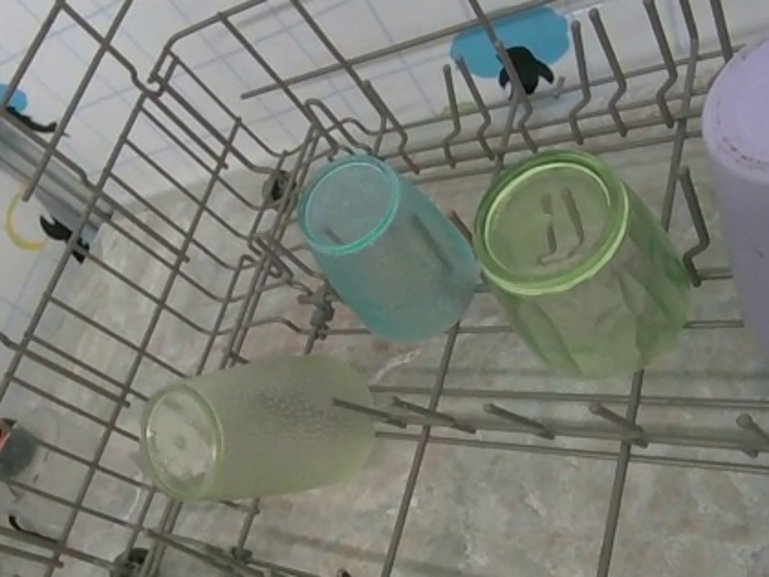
If a cloth is pulled across the picture starting from the left edge, which gets covered first: the pale green cup @ 264,427 or the teal cup @ 383,253?
the pale green cup
To pass between the teal cup @ 383,253 and the pale green cup @ 264,427 without going around either, which side of the pale green cup @ 264,427 should the fingers skim past, right or left?
right
In a NumPy image array indexed as img[row, col] with row 0 at the top, is the row index of the pale green cup @ 264,427 smaller than that of the teal cup @ 383,253?
no
